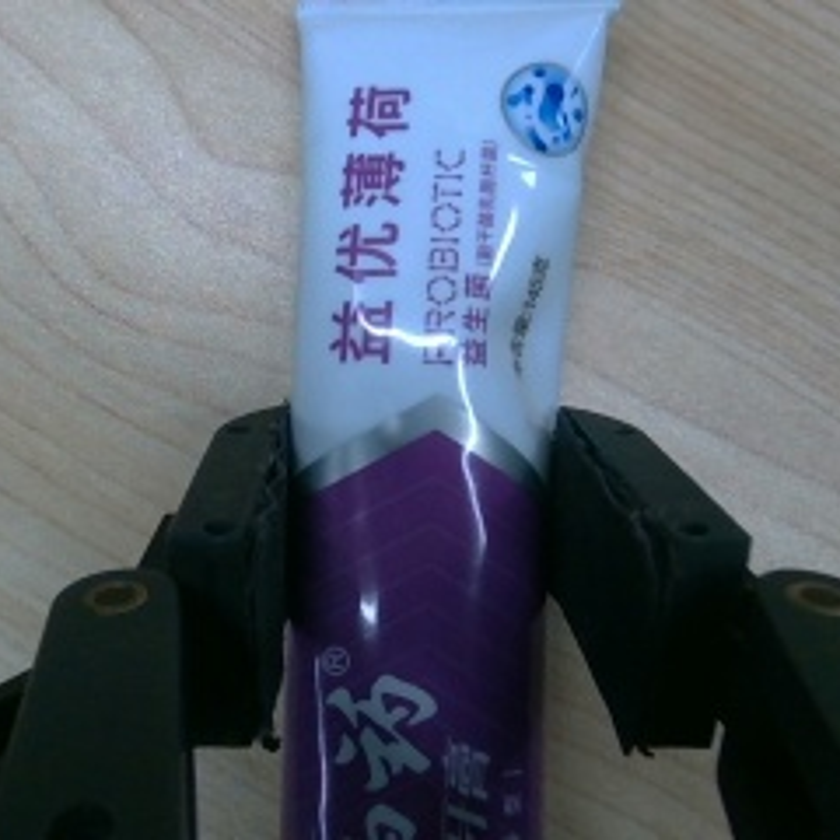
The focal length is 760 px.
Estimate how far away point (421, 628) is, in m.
0.077
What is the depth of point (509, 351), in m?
0.085
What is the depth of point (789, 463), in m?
0.112
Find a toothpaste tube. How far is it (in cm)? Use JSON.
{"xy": [449, 85], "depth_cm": 10.0}
